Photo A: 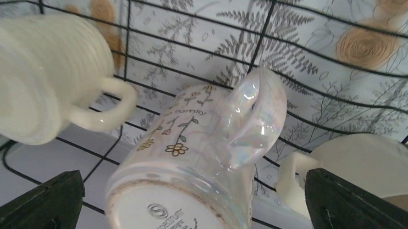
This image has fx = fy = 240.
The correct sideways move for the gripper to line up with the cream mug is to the left.
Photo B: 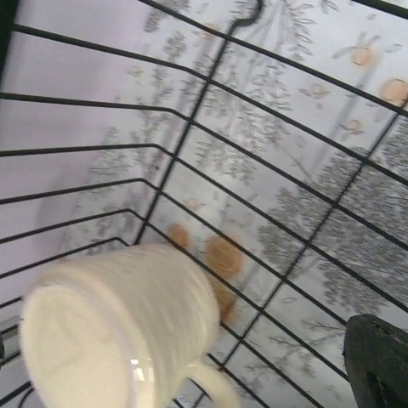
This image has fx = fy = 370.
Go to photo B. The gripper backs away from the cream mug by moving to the right.
